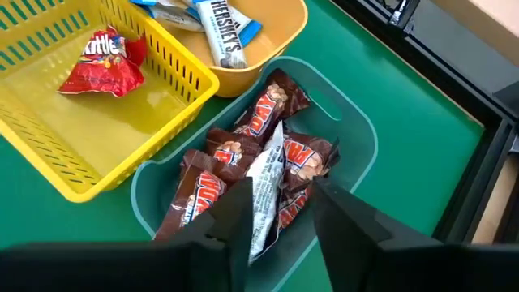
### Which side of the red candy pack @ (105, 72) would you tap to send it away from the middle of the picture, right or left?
right

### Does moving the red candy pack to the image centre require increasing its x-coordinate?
yes

